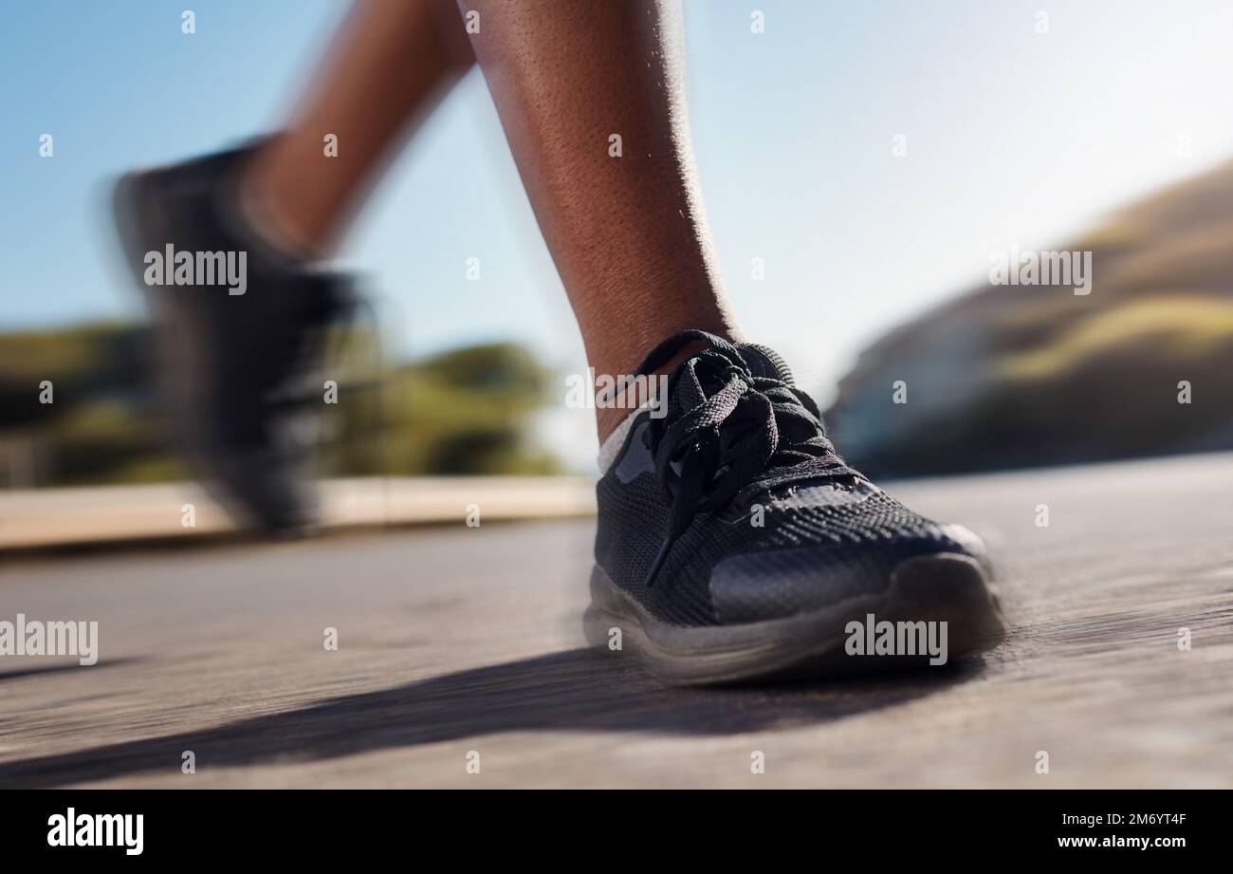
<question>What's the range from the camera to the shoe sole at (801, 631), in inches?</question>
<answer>About 29.8 in.</answer>
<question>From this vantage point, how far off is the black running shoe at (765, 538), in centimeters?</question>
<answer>About 80.3 cm.</answer>
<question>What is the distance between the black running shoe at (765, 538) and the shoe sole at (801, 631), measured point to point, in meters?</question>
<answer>About 0.061 m.</answer>
